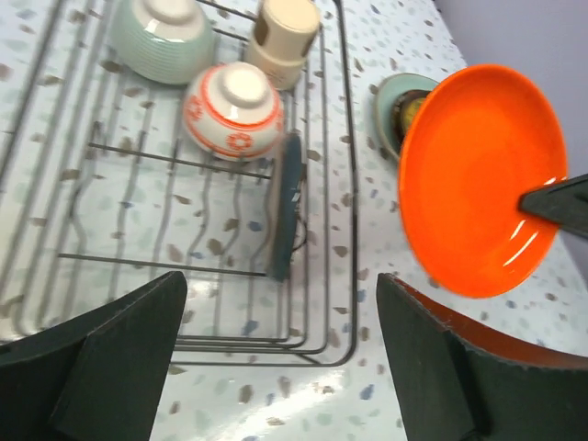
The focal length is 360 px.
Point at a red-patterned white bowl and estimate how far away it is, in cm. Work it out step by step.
Location: (233, 109)
Opposite edges: (183, 111), (283, 111)
Size in pixels = 283 − 183 = 100 px
Real size ≈ 10.3 cm
Depth = focal length × real size / size in pixels = 360 × 10.3 / 100 = 37.1 cm
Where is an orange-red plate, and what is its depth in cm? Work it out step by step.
Location: (482, 144)
Opposite edges: (462, 294), (500, 66)
Size in pixels = √((500 − 462)² + (294 − 66)²) = 231 px
Real size ≈ 14.3 cm
Depth = focal length × real size / size in pixels = 360 × 14.3 / 231 = 22.3 cm
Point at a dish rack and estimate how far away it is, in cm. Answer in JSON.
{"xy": [113, 202], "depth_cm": 34.7}
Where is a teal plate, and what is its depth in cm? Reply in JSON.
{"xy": [401, 83], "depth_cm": 54.0}
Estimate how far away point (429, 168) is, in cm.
22.7
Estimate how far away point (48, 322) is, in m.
0.295
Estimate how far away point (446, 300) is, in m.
0.464
